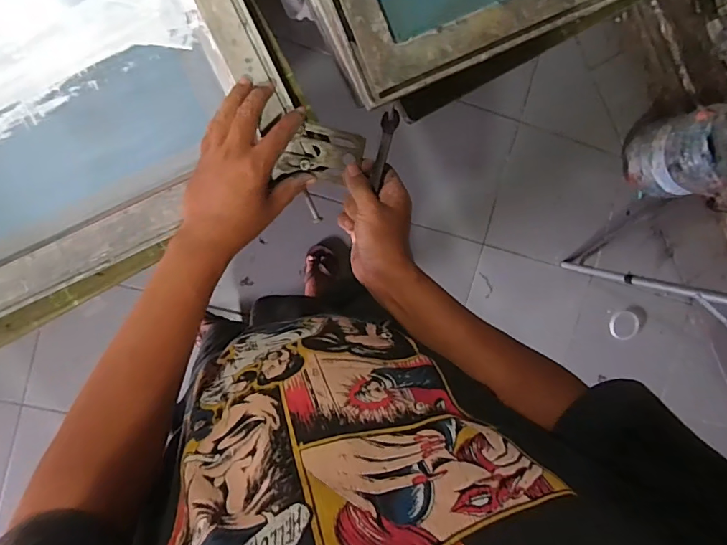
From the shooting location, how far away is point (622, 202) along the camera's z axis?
150.0 centimetres

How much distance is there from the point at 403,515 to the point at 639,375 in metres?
1.697

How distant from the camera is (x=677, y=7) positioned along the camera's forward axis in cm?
131.6

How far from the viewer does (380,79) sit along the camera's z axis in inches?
16.08

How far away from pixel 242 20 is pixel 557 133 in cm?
133.4

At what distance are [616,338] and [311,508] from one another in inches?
63.11

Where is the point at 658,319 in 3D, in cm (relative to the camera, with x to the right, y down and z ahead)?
(102.3, 16.3, 158.2)

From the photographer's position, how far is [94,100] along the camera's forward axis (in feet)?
1.442

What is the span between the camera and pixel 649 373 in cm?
163.8

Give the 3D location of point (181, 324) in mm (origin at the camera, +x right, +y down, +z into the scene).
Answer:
(-146, 42, 375)

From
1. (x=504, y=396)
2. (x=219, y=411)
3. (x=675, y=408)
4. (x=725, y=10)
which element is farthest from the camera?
(x=675, y=408)

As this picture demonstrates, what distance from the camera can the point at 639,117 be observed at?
1440 mm

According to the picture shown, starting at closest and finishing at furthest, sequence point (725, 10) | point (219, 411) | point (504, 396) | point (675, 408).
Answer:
1. point (219, 411)
2. point (504, 396)
3. point (725, 10)
4. point (675, 408)

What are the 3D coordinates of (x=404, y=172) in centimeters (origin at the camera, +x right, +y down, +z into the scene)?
(12.7, -30.7, 142.0)

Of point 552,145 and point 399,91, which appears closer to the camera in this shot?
point 399,91

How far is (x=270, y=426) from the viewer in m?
0.321

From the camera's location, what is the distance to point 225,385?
1.285 ft

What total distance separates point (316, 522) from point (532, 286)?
138.1 centimetres

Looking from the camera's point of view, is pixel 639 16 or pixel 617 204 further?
pixel 617 204

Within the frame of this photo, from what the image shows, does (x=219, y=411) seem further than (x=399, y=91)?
No

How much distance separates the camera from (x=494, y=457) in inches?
10.59

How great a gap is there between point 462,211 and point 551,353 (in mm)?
610

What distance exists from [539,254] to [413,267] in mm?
1271
